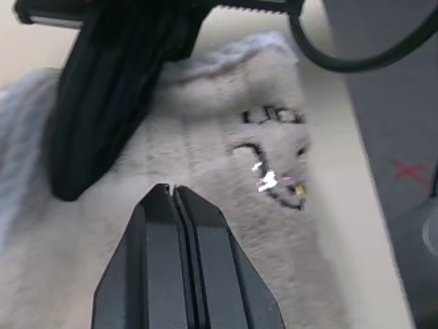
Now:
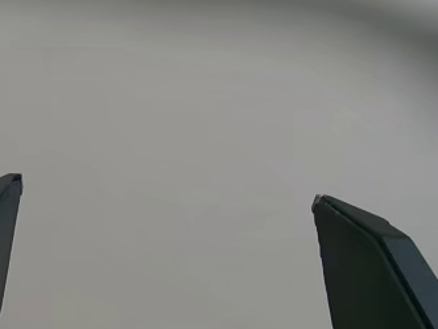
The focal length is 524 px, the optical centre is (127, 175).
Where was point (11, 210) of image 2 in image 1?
on the gripper
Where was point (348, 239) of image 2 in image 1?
on the gripper
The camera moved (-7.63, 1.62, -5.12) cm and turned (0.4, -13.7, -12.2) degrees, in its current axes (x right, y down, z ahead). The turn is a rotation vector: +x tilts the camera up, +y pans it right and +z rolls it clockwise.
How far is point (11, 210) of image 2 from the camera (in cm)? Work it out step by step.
In image 1: it moves with the camera, so can't triangulate
Estimated depth ~ 11.9 cm
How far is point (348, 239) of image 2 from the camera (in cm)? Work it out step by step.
In image 1: it moves with the camera, so can't triangulate
Estimated depth ~ 10.7 cm
